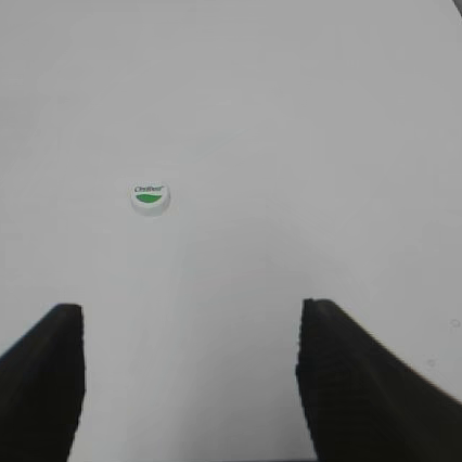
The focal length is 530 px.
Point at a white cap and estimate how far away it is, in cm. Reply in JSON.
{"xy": [149, 195], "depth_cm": 44.1}
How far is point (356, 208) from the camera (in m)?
0.434
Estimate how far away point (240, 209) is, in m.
0.436
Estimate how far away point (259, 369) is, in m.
0.358
